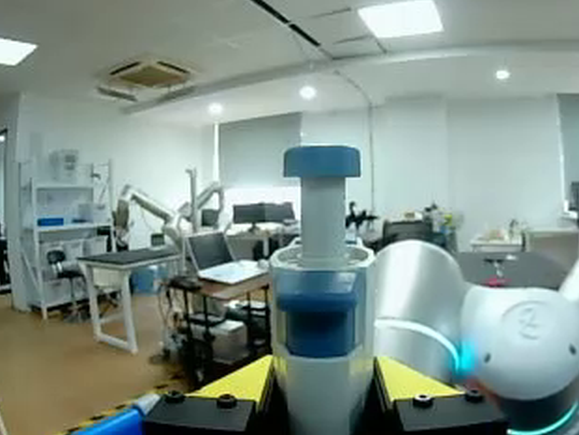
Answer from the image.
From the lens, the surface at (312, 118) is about 5.66 m away.
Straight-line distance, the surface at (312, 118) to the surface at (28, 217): 4.08 m.
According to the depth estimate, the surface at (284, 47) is 3.53 m from the camera.
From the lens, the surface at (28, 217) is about 3.95 m away.
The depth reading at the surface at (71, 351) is 2.81 m.
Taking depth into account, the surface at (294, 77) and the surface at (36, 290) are 3.83 m apart.
